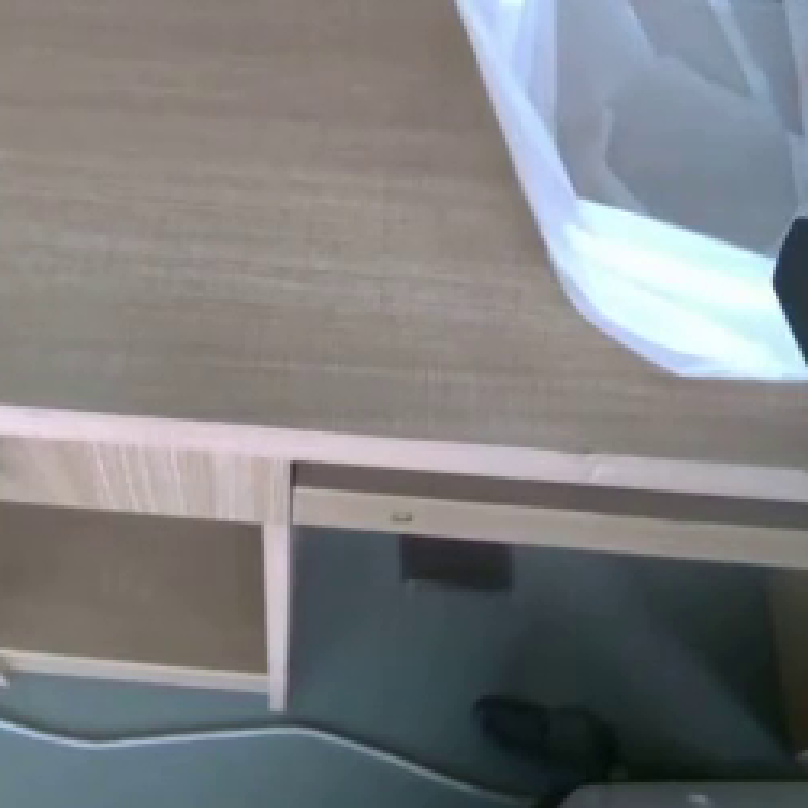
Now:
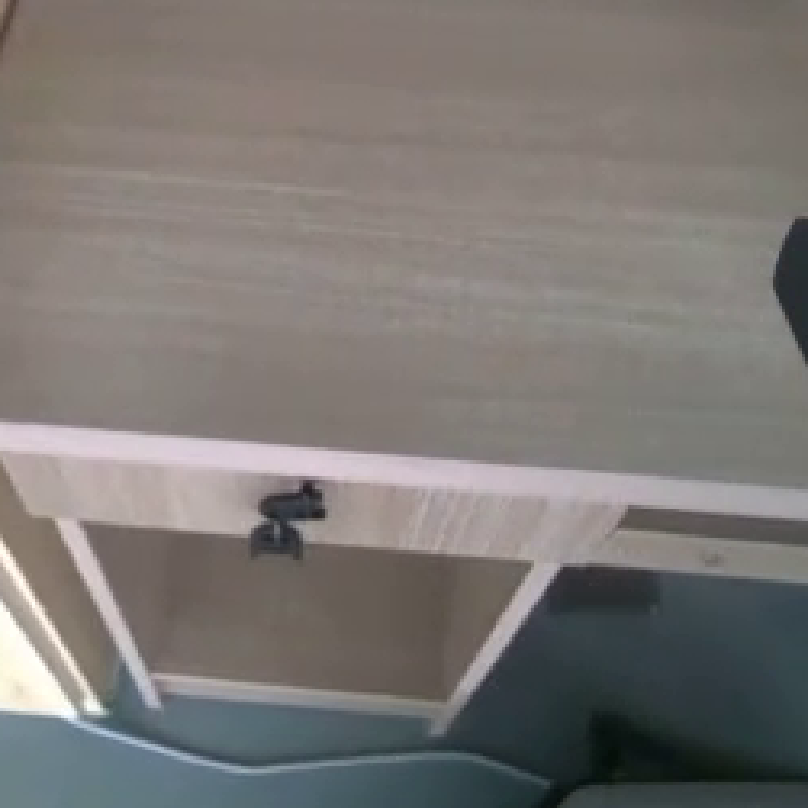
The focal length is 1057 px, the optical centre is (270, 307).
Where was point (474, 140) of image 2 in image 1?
[155, 102]
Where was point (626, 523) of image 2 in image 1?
[298, 479]
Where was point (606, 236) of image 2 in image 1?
[266, 194]
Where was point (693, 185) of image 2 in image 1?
[364, 145]
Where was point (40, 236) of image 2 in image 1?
out of view
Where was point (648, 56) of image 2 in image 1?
[346, 21]
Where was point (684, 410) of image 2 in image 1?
[305, 360]
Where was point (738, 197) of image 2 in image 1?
[404, 159]
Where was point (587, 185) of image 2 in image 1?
[258, 145]
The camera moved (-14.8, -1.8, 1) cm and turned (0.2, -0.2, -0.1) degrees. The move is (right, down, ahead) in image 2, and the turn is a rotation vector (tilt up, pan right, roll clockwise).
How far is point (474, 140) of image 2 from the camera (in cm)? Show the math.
Match in image 1: (155, 102)
Lens distortion: small
With the camera's turn undone = (155, 102) rotated by (-0.2, 0.2, 0.1) degrees = (159, 106)
Shift in x = 159 - 474 = -315 px
Pixels from centre = 159 - 270 = -111 px
Depth = (focal length * move right - pixels from centre * move ahead) / shift = (1057 * (-14.8) - (-111) * 1) / (-315) = (-15643.6 - (-111)) / (-315) = -15532.6 / (-315) = 49.3 cm
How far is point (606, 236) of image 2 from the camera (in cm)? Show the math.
Match in image 1: (266, 194)
Lens distortion: small
With the camera's turn undone = (266, 194) rotated by (-0.2, 0.2, 0.1) degrees = (270, 198)
Shift in x = 270 - 606 = -336 px
Pixels from centre = 270 - 270 = 0 px
Depth = (focal length * move right - pixels from centre * move ahead) / shift = (1057 * (-14.8) - 0 * 1) / (-336) = (-15643.6 - 0) / (-336) = -15643.6 / (-336) = 46.6 cm
